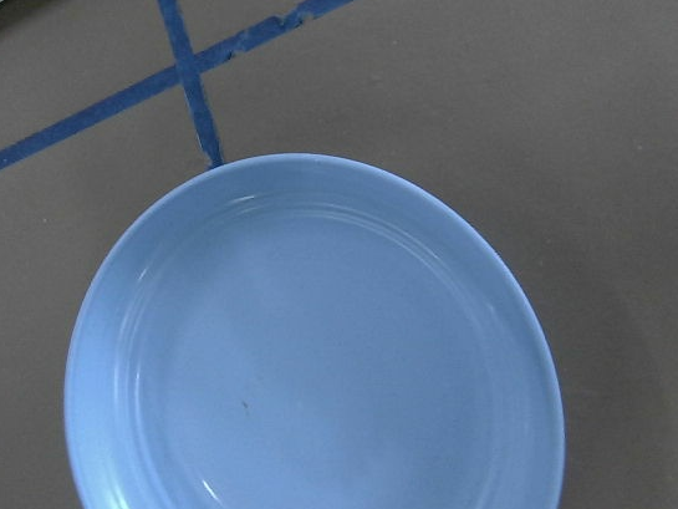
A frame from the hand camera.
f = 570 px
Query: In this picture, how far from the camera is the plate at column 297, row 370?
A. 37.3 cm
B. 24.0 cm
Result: B
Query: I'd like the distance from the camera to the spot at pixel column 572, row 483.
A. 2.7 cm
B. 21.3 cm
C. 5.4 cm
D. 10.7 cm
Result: B
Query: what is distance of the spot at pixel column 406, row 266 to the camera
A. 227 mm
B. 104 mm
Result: A
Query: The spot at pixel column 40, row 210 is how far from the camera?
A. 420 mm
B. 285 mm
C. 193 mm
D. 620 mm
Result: B
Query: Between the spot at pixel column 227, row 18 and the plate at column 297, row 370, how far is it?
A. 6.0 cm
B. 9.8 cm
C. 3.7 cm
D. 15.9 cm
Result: D
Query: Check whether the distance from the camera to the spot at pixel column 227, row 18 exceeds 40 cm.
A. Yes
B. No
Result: B
